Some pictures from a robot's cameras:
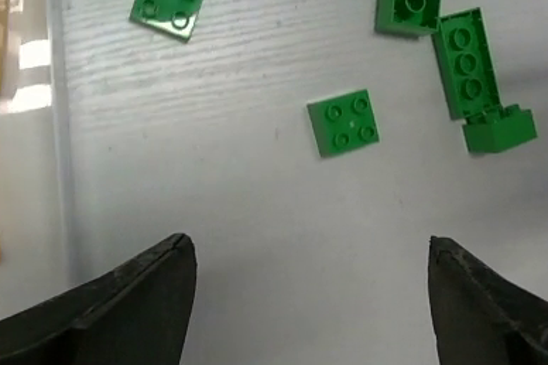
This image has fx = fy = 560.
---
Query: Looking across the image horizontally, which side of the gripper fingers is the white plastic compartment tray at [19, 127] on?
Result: left
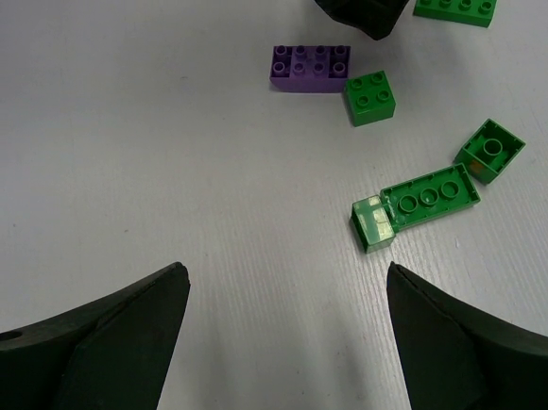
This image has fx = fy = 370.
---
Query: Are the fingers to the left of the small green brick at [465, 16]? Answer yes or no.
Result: yes
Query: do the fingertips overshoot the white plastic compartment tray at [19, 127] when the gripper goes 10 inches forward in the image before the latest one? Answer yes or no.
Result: yes
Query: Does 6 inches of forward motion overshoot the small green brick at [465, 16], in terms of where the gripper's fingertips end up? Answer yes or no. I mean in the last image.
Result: no
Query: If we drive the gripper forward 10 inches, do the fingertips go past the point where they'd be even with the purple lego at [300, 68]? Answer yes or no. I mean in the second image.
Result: yes
